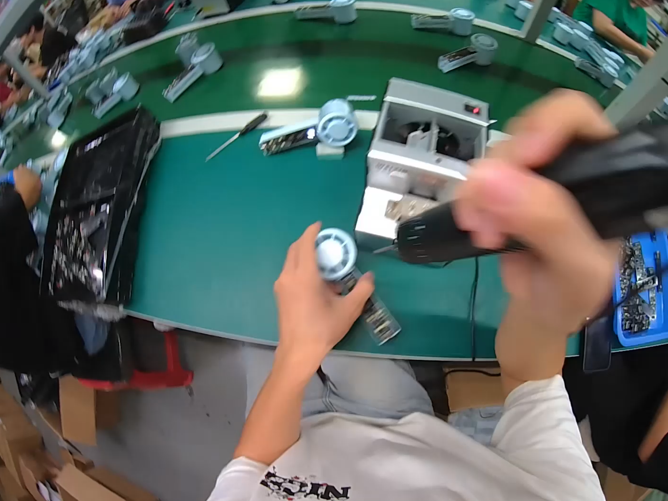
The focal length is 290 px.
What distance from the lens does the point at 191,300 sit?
41.0cm

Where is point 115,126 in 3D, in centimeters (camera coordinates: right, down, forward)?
(-49.6, -28.4, 47.8)

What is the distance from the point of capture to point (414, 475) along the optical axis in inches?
9.53

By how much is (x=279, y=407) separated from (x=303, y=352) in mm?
87

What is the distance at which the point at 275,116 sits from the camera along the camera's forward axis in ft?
1.588

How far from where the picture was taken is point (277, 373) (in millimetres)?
308

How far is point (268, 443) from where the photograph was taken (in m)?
0.320

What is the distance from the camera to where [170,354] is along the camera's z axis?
971 mm

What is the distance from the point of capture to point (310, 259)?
12.34 inches

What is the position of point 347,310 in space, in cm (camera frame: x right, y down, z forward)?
(1.4, 6.4, 31.1)

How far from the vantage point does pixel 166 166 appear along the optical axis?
1.550 feet

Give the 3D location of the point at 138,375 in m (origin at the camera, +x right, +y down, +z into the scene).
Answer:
(-0.710, 0.437, 0.804)

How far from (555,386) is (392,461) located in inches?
8.38

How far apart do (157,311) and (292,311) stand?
0.275 metres

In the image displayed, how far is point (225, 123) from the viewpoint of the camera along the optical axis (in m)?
0.488
